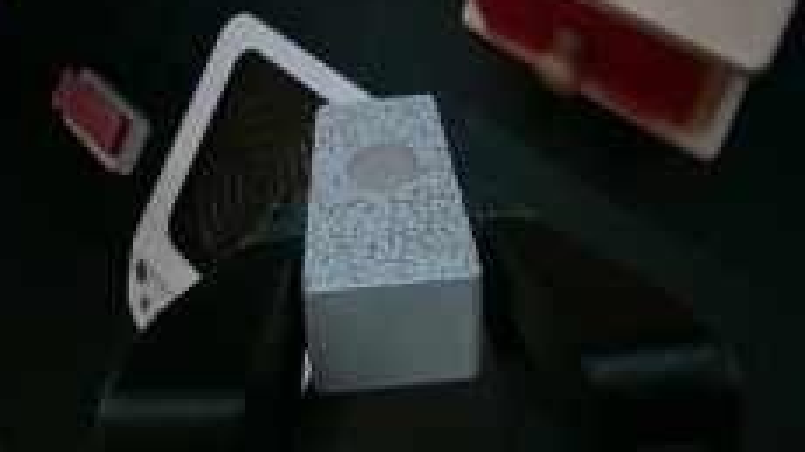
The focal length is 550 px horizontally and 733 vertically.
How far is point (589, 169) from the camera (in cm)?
29.5
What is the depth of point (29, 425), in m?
0.441
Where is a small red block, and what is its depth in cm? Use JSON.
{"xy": [106, 113], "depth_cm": 42.8}
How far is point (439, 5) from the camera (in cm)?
35.2
